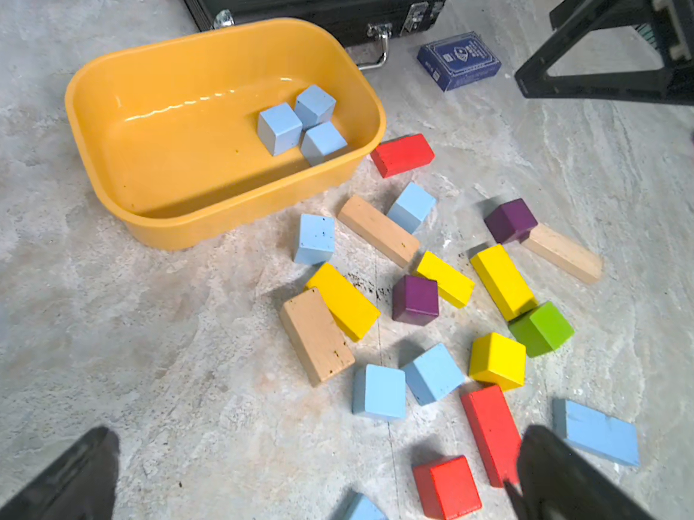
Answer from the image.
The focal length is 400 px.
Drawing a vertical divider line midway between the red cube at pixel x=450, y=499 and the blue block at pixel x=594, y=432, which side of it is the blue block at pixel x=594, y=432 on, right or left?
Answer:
Right
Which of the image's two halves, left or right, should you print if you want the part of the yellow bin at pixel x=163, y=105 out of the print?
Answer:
Right
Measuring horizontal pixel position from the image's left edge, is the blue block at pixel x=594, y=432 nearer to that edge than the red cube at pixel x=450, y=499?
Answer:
No
